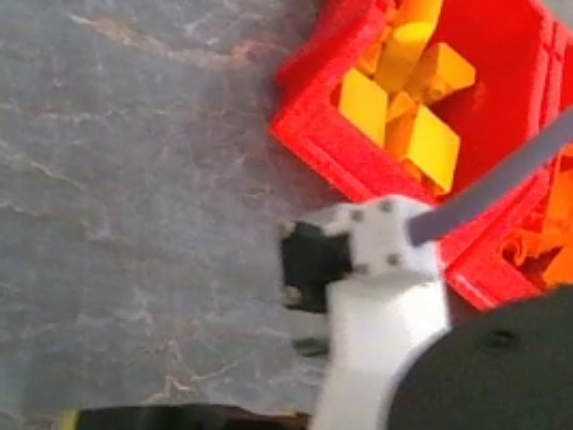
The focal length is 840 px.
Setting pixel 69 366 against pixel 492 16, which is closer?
pixel 69 366

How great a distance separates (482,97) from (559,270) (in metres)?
0.110

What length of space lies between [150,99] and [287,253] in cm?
17.0

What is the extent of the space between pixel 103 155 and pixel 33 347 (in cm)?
9.1

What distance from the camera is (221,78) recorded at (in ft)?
1.374

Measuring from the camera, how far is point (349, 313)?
0.221 m

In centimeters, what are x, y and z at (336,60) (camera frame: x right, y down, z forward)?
(2.2, -7.0, 38.3)

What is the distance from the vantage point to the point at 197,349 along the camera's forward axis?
355 mm

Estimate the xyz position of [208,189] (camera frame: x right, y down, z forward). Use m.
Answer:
(-0.037, -0.012, 0.389)

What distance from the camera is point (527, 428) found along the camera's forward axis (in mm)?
131

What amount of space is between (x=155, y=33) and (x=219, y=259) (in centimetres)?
11.5

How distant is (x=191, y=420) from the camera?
0.718ft

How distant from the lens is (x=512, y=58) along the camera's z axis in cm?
50.1

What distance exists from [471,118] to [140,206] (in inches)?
8.65

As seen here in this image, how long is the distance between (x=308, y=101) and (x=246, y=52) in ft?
0.223

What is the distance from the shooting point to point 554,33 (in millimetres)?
499

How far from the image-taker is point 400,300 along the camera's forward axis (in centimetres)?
23.2

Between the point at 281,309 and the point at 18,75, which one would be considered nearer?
the point at 18,75

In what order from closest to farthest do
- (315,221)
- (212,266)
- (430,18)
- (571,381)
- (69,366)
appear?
1. (571,381)
2. (315,221)
3. (69,366)
4. (212,266)
5. (430,18)

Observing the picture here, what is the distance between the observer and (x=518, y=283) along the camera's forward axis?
0.447 metres

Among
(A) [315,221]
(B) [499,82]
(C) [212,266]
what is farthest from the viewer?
(B) [499,82]

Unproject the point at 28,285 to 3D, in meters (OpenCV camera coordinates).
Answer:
(-0.098, 0.027, 0.313)

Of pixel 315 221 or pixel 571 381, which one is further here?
pixel 315 221
